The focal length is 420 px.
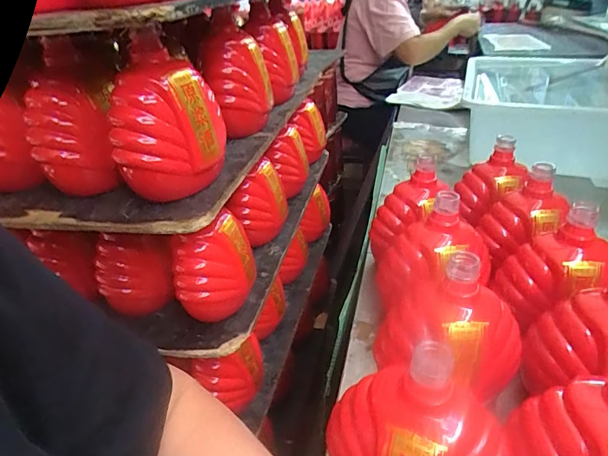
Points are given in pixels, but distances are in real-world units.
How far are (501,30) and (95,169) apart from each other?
81.5cm

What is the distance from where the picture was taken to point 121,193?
45.5 centimetres

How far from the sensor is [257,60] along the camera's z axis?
52.2 cm

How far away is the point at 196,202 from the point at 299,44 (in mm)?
407

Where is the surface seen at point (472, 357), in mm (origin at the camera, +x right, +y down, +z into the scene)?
(145, 112, 364)

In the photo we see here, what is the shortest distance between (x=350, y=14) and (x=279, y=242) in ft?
2.230

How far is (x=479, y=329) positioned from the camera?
0.358 meters

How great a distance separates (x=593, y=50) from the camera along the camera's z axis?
2.522ft

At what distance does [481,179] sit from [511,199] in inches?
2.80

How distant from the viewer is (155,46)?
1.248ft

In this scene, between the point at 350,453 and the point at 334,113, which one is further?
the point at 334,113

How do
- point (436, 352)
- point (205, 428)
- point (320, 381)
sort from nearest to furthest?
point (436, 352), point (205, 428), point (320, 381)

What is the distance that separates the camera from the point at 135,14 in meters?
0.295

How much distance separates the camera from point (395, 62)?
111.4 cm

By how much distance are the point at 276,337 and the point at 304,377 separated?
0.719 ft

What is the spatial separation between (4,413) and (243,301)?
14.26 inches

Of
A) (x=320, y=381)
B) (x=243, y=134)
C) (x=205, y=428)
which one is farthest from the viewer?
(x=320, y=381)

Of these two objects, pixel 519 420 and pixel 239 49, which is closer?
pixel 519 420

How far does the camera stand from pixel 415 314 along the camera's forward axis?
38.7 cm

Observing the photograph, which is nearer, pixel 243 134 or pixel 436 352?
pixel 436 352

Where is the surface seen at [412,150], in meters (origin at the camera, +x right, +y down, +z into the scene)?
(0.234, -0.166, 0.911)

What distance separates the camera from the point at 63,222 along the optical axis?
1.378ft

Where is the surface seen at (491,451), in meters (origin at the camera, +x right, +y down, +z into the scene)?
(0.123, 0.146, 0.277)
